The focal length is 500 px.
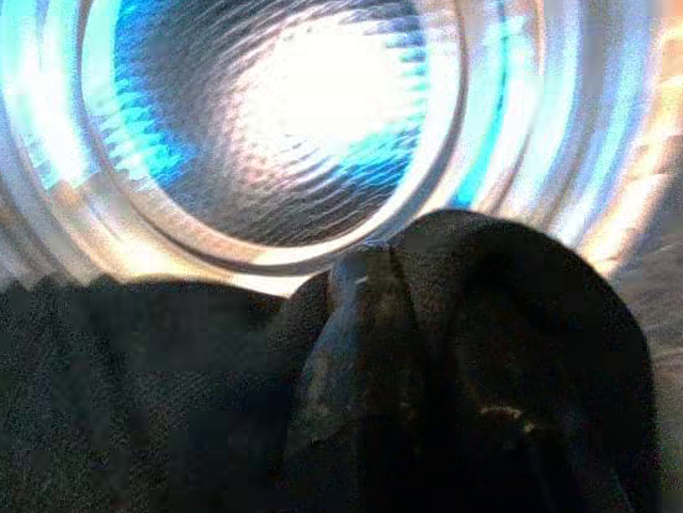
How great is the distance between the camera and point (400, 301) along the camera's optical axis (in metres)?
0.068

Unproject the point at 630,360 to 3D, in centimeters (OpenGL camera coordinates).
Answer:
(4.7, -1.7, -8.0)

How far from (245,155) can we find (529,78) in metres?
0.254

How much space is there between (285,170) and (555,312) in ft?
1.293

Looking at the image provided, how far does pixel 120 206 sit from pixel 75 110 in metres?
0.098

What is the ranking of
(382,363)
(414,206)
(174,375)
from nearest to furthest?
(382,363) → (174,375) → (414,206)

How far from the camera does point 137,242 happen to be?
477mm

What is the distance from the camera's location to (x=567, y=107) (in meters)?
0.390

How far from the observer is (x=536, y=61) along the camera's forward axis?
1.234ft

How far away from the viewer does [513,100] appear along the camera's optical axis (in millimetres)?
391

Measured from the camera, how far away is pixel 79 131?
0.465 meters

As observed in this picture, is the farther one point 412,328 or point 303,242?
point 303,242

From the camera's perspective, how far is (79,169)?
1.553 ft

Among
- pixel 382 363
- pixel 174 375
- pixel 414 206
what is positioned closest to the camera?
pixel 382 363

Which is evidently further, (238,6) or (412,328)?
(238,6)

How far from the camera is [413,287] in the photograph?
71 millimetres

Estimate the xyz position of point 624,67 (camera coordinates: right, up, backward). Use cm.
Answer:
(20.7, 13.8, -36.5)

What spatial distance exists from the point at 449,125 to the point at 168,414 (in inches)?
15.01

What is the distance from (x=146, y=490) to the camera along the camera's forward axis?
0.072 metres

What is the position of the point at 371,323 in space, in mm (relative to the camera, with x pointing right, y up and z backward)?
(4, -9, -64)

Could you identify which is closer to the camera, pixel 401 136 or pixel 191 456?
pixel 191 456

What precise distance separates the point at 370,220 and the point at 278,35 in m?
0.180

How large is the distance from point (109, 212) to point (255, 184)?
0.153m
